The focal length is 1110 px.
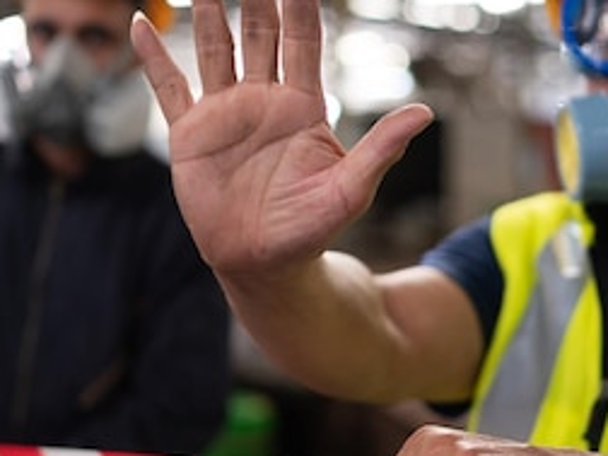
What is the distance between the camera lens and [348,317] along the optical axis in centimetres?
169

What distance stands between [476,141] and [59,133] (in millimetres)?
6816

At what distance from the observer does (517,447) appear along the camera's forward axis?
47.8 inches

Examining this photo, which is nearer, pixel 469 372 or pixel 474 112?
pixel 469 372

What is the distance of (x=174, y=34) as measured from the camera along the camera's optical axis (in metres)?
22.4

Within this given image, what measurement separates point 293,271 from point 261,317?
12 centimetres

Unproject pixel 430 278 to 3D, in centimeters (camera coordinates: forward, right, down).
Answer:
(190, 22, 9)

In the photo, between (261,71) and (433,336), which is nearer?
(261,71)

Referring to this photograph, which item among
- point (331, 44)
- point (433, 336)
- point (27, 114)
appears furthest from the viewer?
point (331, 44)

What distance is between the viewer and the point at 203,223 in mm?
1456

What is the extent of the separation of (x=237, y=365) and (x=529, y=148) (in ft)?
14.7

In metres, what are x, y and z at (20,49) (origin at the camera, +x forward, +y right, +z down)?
(2.80, -0.70, -0.44)

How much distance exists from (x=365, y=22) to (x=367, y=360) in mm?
18827

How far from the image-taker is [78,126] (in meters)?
2.62

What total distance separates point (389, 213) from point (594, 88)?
27.9 feet

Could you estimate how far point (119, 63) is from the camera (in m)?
2.74

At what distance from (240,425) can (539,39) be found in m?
17.3

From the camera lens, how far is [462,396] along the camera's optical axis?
195cm

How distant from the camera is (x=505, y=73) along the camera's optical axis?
24082 mm

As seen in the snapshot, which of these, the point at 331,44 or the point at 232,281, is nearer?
the point at 232,281

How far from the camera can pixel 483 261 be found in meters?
1.93

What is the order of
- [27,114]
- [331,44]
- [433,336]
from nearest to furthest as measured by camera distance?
1. [433,336]
2. [27,114]
3. [331,44]

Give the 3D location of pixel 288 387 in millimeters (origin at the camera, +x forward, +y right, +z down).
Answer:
(6645, -91, 949)
